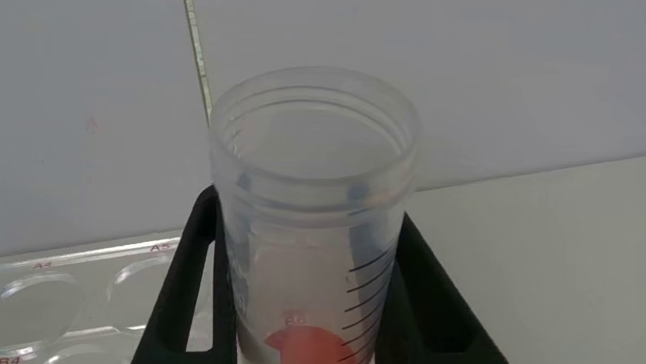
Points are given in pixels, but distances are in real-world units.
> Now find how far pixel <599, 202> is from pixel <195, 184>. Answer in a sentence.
A string stretched from pixel <195, 184> to pixel <599, 202> would measure 23.3 centimeters.
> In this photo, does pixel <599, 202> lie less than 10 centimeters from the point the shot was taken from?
no
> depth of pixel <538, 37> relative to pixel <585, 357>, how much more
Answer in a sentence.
The depth of pixel <538, 37> exceeds that of pixel <585, 357> by 4.4 centimeters.
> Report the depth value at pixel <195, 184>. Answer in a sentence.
The depth of pixel <195, 184> is 26.8 centimeters.
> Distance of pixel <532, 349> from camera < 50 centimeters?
yes
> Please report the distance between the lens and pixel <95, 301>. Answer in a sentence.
The distance from the camera to pixel <95, 301> comes out to 24.2 centimeters.
